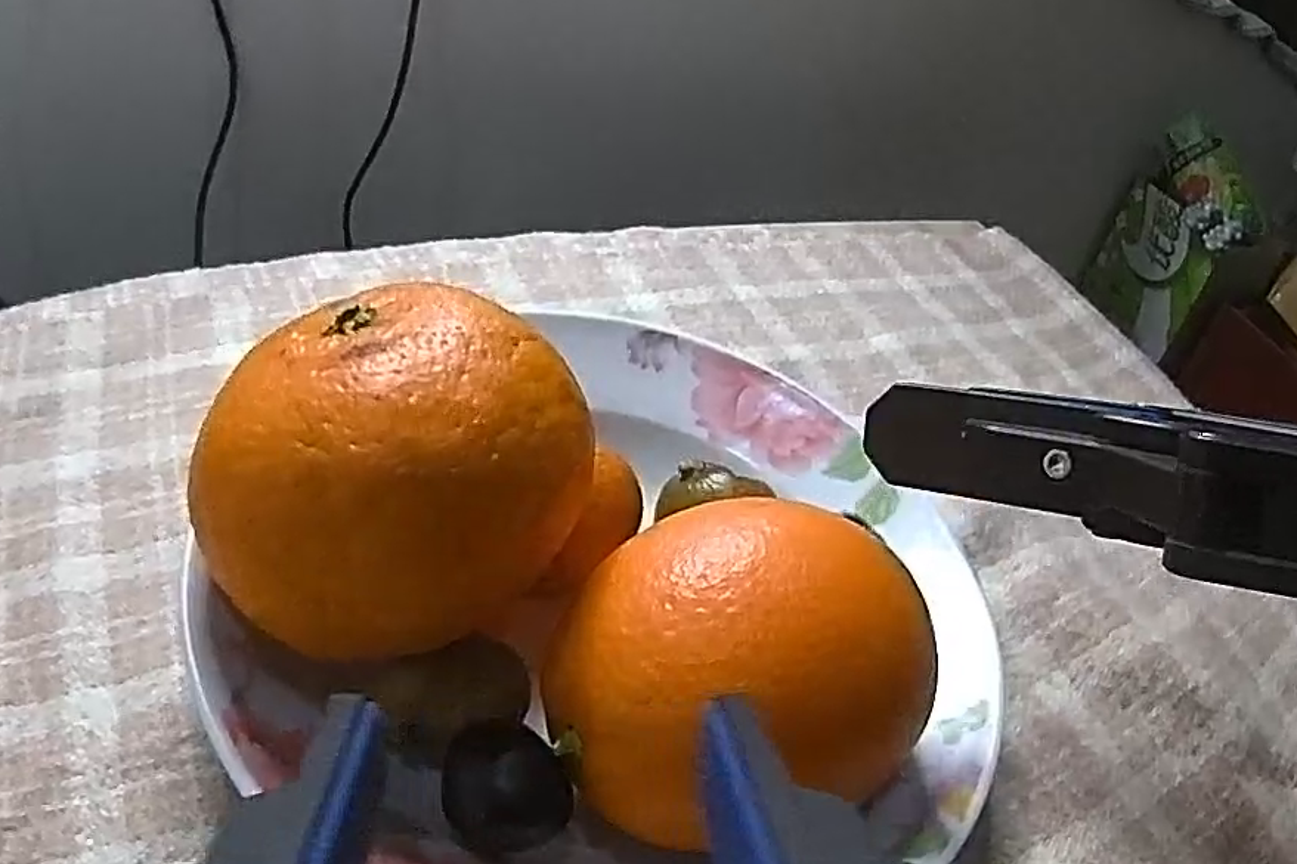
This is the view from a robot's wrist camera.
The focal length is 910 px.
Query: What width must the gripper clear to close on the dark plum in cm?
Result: 2.3 cm
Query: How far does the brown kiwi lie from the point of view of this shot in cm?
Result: 16.8 cm
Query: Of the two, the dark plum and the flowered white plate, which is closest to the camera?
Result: The dark plum
